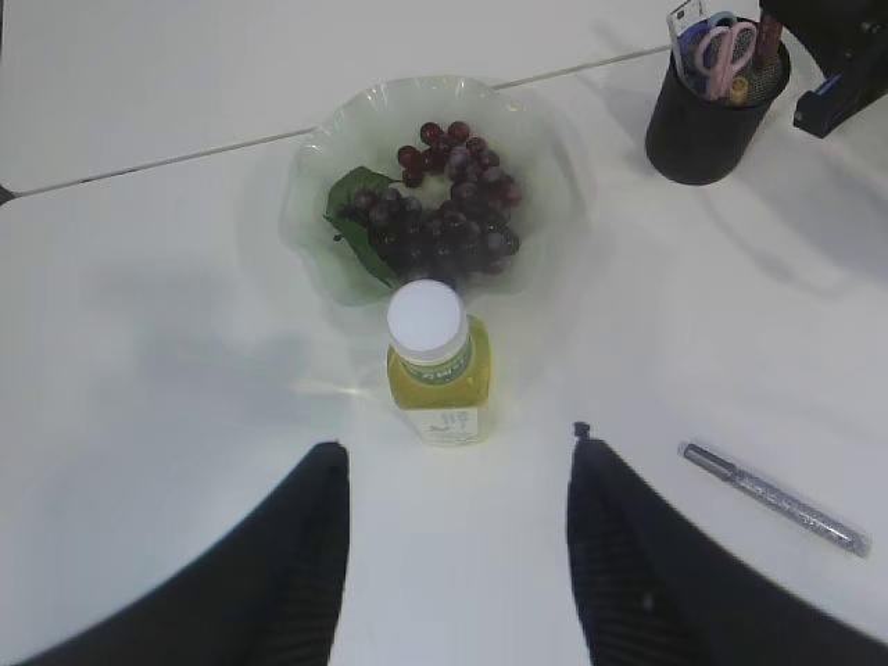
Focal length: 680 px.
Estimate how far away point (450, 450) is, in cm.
51.1
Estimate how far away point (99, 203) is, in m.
0.62
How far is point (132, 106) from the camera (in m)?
0.66
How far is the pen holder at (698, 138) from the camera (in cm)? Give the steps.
Real size ≈ 7.4 cm
Edges: (661, 91), (759, 122)
Size in the image = √((759 - 661)² + (122 - 91)²) = 103 px
Depth = focal length × real size / size in the image = 680 × 7.4 / 103 = 48.9 cm
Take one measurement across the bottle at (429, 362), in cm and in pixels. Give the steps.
Real size ≈ 5.9 cm
Edges: (387, 362), (490, 362)
Size in the image = 490 - 387 = 103 px
